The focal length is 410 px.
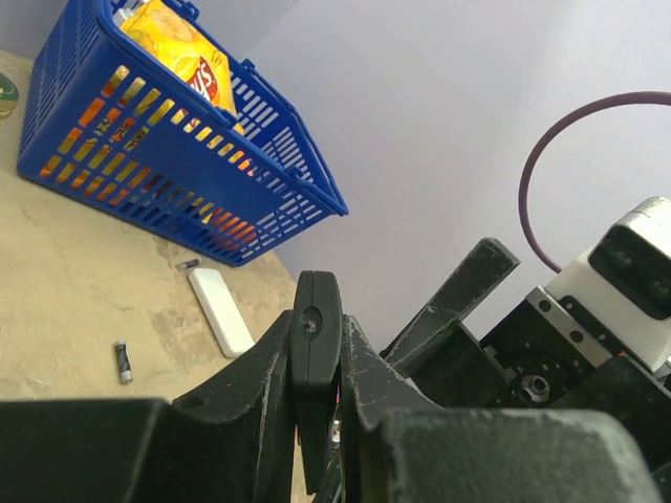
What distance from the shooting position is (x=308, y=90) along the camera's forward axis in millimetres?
811

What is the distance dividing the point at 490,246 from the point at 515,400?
86 mm

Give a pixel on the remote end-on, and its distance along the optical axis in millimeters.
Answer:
(220, 311), 545 millimeters

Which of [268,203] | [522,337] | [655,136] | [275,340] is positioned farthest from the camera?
[655,136]

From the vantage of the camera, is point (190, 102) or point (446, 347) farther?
point (190, 102)

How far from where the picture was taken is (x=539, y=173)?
27.98 inches

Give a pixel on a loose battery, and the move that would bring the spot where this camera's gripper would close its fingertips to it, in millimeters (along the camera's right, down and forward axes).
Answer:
[124, 363], offset (-202, 80, 243)

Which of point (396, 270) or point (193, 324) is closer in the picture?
point (193, 324)

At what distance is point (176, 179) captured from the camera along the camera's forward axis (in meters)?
0.486

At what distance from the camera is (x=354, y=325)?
129 mm

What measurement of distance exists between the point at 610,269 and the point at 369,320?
2.148 ft

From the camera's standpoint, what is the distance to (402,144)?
771 mm

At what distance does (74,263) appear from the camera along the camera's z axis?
1.381ft

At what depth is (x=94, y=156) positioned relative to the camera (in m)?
0.432

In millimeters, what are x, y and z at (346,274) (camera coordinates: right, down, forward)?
(9, 39, 832)

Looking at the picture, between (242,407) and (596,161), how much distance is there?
783 millimetres

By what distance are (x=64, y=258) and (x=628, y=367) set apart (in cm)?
47.7

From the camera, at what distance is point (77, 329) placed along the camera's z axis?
0.380m

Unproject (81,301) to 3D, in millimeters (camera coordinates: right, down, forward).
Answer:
(-259, 46, 401)
